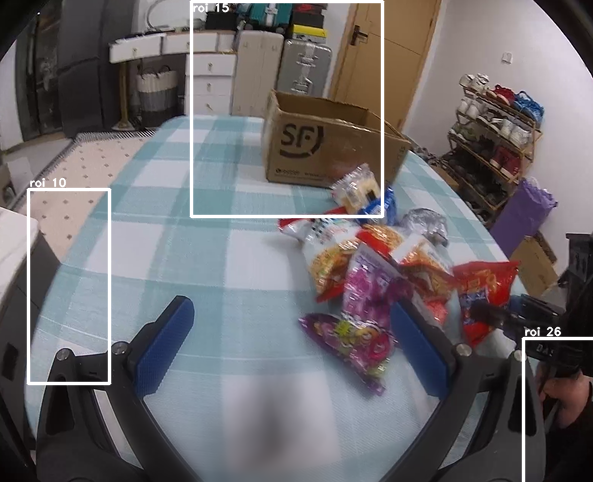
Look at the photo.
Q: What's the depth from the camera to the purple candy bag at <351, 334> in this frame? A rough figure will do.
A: 6 inches.
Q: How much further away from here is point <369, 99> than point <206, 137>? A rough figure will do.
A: 65 inches.
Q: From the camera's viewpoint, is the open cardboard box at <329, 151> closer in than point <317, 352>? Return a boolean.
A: False
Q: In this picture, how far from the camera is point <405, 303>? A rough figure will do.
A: 4 inches.
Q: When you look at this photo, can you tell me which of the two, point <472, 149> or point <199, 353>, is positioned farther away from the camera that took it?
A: Point <472, 149>.
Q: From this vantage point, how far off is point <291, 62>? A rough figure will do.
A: 51 inches.
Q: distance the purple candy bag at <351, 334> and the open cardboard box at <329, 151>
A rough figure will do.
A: 10 inches.
